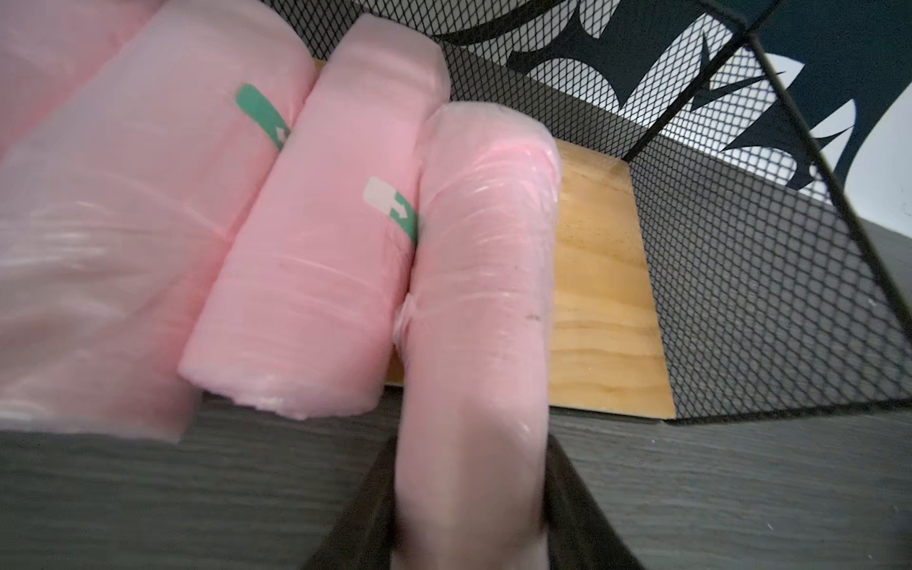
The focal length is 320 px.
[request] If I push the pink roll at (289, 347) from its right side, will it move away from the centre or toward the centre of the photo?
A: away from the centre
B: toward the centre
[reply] A: away from the centre
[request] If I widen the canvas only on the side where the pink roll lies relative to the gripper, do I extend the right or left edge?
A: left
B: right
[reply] A: left
